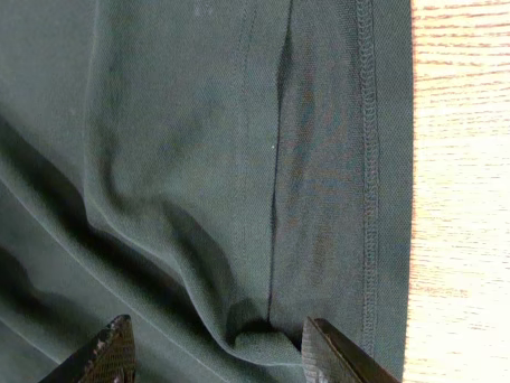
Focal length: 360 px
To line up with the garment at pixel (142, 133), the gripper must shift left.
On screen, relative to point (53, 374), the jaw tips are higher.
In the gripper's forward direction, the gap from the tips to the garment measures 11 centimeters.
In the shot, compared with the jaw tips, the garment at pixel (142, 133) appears higher.
